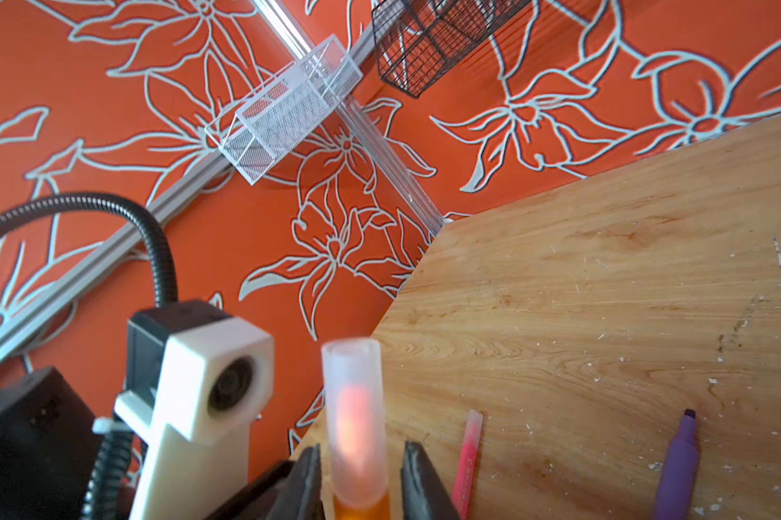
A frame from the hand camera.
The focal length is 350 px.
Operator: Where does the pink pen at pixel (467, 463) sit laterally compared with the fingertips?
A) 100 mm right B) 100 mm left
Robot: A
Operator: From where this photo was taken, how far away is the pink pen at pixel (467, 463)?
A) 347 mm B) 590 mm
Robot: A
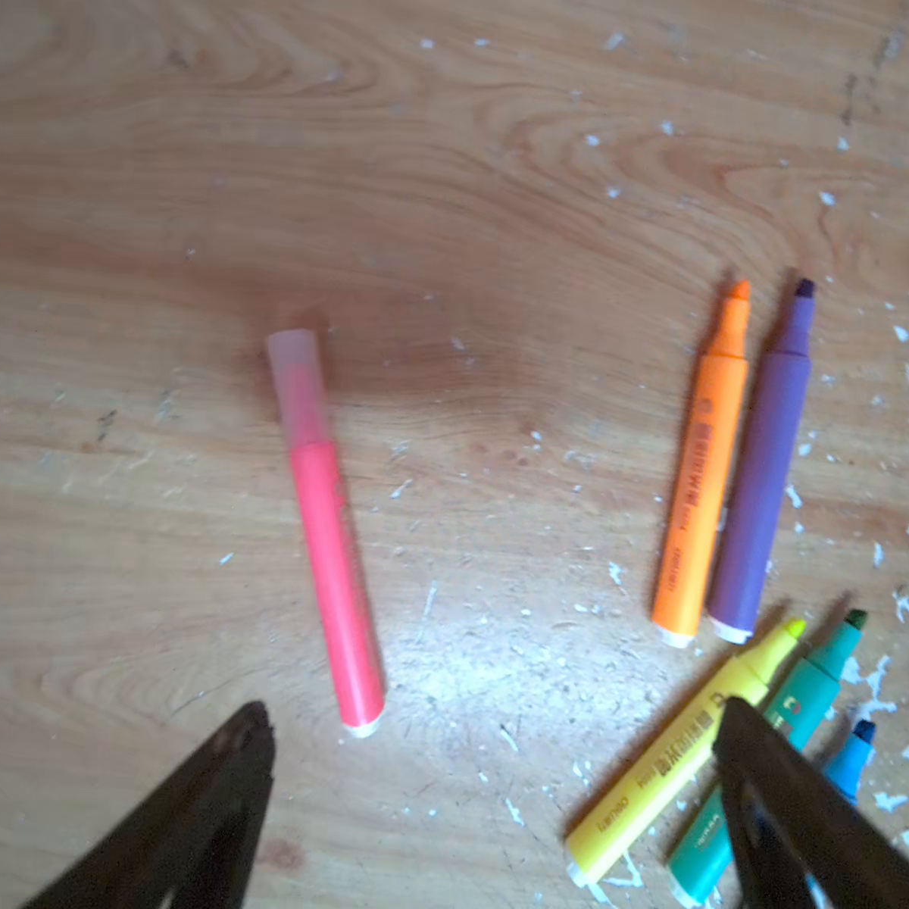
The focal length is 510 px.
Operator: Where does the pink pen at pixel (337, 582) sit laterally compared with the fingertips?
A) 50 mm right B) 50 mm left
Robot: B
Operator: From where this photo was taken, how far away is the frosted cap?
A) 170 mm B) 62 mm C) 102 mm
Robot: A
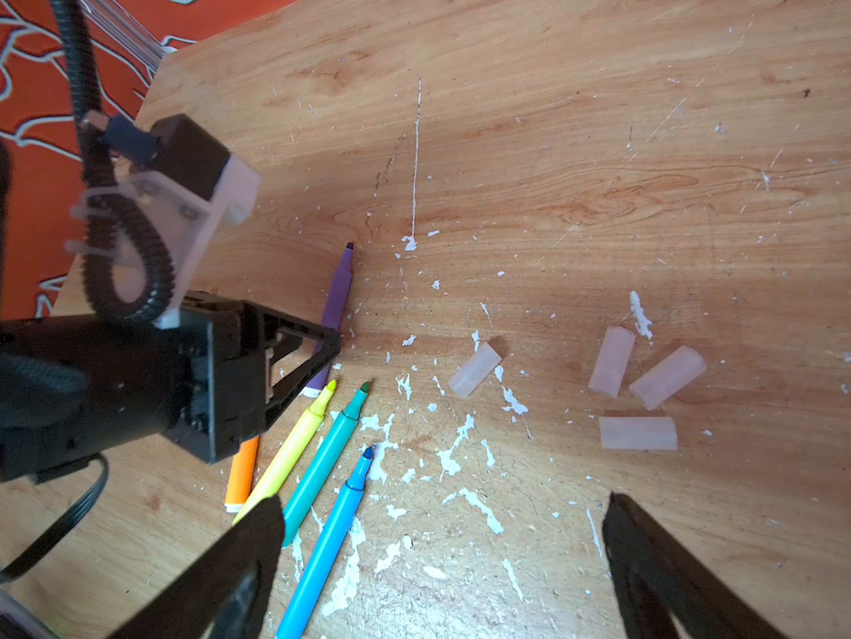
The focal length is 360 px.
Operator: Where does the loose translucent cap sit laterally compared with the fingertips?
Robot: 17 mm right
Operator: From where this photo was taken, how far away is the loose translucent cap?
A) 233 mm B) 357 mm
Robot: A
